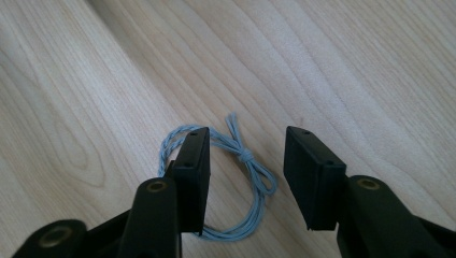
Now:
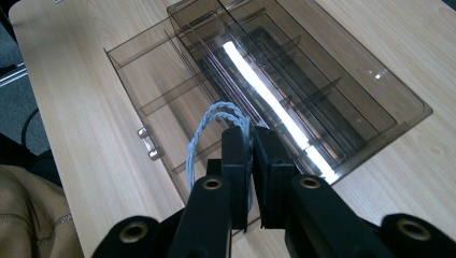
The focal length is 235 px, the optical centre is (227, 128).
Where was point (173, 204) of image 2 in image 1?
out of view
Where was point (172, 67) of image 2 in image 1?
out of view
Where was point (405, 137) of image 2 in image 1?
out of view
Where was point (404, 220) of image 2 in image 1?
on the gripper
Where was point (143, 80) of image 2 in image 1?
out of view
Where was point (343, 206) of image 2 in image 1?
on the gripper
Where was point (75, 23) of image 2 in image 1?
out of view
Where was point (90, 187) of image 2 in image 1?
out of view
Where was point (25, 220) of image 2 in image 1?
out of view
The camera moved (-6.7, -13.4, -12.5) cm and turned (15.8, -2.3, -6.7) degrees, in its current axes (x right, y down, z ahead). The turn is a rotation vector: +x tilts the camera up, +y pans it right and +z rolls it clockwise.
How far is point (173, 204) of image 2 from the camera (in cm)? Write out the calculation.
In image 1: out of view, so can't triangulate
Depth: about 27.8 cm
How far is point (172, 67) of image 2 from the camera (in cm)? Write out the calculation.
In image 1: out of view, so can't triangulate
Depth: about 34.7 cm
